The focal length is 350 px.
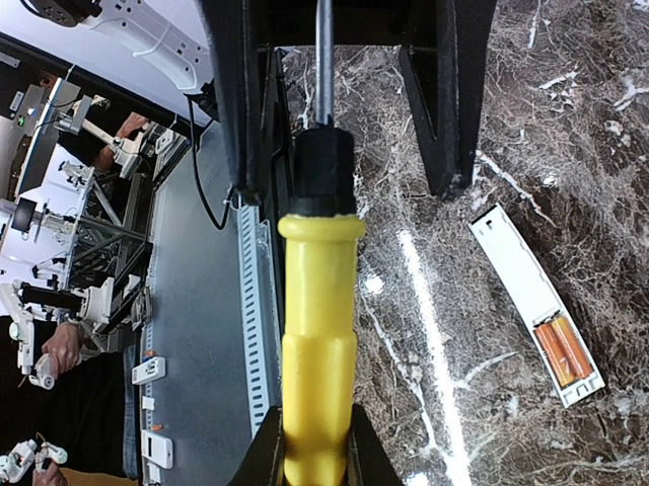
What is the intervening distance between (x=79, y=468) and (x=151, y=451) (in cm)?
47.9

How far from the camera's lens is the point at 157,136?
114.4 cm

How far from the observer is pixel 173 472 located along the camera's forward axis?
1.548ft

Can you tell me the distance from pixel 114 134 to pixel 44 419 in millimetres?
1101

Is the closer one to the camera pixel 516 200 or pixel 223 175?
pixel 516 200

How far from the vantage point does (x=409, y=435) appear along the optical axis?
0.246m

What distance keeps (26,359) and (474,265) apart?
0.841 m

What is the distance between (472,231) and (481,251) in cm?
2.5

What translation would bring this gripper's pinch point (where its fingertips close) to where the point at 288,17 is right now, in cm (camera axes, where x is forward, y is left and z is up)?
(0.9, 0.9, 13.0)

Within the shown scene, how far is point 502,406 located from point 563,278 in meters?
0.100

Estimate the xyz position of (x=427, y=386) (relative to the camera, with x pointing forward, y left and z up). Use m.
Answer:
(0.252, -0.090, -0.114)

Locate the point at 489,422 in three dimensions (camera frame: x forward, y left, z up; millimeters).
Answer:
(207, -126, -129)

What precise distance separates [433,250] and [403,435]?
0.522ft

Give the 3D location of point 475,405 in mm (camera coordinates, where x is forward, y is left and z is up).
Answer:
(219, -119, -120)

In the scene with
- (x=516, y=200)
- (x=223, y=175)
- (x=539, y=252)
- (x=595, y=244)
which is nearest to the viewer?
(x=595, y=244)

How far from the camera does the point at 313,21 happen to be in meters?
0.104

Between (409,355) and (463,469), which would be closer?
(463,469)

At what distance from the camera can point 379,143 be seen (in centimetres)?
36.7

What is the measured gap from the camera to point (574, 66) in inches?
8.71

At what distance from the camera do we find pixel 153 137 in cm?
114.6

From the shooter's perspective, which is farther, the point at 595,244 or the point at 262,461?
the point at 595,244

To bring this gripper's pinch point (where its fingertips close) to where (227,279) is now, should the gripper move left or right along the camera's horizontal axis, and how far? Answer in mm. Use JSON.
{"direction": "left", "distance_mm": 128}

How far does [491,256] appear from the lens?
22.5cm

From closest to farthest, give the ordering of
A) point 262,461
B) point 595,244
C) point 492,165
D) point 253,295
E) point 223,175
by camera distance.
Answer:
point 262,461 < point 595,244 < point 492,165 < point 253,295 < point 223,175

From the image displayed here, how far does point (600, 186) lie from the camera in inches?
7.61

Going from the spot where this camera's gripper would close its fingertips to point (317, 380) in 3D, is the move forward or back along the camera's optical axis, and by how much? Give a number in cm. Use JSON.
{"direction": "back", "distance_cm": 2.2}

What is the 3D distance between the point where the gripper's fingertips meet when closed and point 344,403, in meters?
0.026
